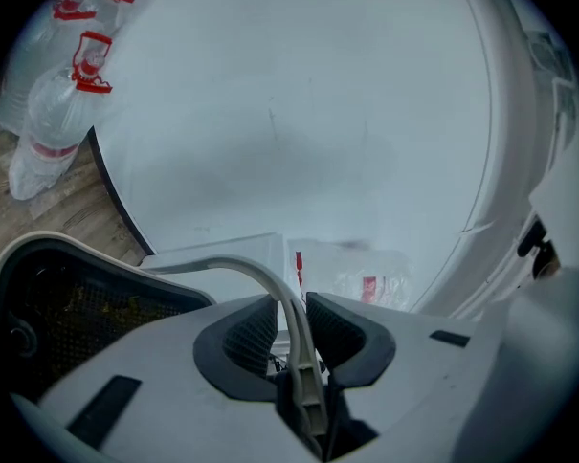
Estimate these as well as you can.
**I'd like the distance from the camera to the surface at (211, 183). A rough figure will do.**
47 cm

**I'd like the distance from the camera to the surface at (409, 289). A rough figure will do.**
50 cm

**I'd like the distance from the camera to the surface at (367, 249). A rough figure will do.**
70 cm

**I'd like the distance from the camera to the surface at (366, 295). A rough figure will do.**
48 cm

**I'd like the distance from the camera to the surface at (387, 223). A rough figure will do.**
61 cm

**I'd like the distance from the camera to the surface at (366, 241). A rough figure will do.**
67 cm

